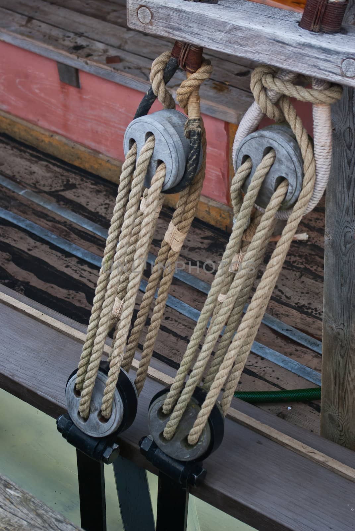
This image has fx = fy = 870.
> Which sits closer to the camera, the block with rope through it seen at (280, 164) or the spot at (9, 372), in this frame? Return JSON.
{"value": "block with rope through it seen at (280, 164)"}
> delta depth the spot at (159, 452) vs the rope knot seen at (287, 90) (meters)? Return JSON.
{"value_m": 0.27}
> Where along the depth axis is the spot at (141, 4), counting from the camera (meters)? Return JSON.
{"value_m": 1.78}
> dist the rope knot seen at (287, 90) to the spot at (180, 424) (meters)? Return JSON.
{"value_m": 0.76}
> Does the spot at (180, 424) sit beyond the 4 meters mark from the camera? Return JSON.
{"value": false}
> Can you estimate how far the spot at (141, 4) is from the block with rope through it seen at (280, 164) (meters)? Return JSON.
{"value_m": 0.43}
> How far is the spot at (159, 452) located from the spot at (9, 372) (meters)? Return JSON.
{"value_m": 0.54}
